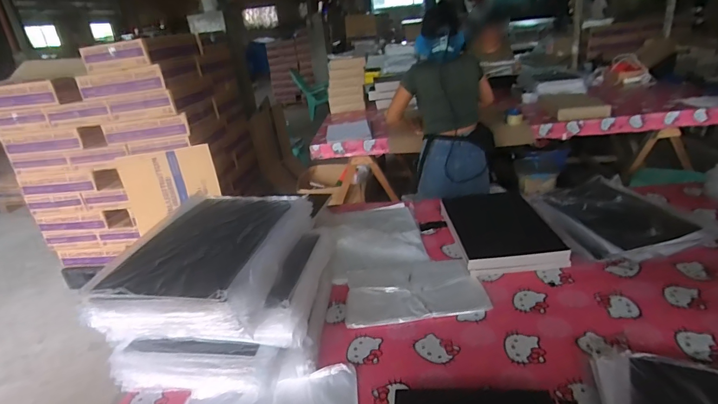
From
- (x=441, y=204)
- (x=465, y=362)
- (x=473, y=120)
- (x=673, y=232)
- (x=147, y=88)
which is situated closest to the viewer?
(x=465, y=362)

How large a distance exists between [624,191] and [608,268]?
46.1 cm

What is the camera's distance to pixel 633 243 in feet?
3.887

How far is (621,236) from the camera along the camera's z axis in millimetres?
1210

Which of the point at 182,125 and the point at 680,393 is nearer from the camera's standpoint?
the point at 680,393

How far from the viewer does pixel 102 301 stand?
688 millimetres

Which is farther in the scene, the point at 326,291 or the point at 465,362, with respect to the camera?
the point at 326,291

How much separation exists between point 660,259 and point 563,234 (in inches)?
9.17

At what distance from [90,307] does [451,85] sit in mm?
1651

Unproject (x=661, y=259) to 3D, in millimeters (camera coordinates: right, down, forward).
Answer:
(791, 149, 1080)

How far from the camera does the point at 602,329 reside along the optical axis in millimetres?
860

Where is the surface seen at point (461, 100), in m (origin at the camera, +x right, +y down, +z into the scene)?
(0.477, -0.472, 1.919)

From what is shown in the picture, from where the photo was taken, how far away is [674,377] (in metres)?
0.695

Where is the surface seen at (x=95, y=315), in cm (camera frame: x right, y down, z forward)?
(-44.7, 19.3, 70.0)

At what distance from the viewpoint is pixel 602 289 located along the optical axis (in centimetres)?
96.2

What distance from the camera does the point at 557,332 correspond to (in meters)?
0.865

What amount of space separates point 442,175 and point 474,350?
1.319 meters

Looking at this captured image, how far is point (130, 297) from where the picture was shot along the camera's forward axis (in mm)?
673

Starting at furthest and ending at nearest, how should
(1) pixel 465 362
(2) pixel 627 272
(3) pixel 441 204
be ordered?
(3) pixel 441 204 → (2) pixel 627 272 → (1) pixel 465 362

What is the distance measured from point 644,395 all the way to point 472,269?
1.520 ft

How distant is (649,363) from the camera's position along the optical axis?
2.380 feet

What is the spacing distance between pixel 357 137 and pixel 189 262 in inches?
69.73

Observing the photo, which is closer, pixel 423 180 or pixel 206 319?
pixel 206 319
